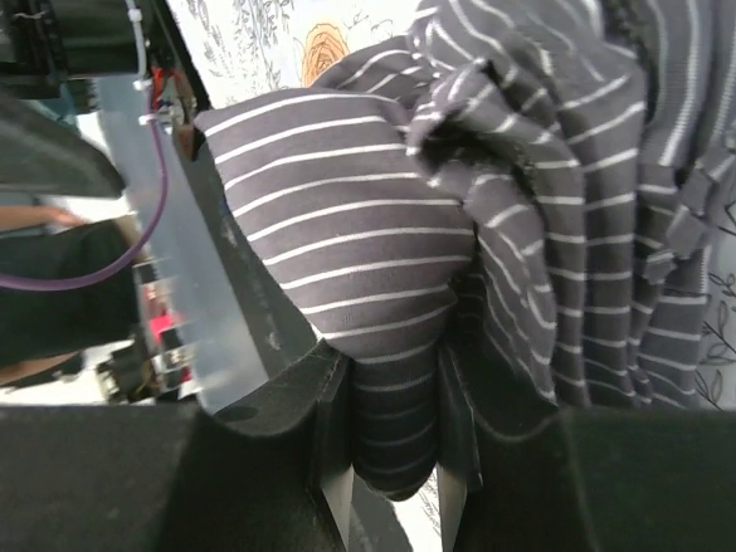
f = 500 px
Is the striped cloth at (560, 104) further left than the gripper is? no
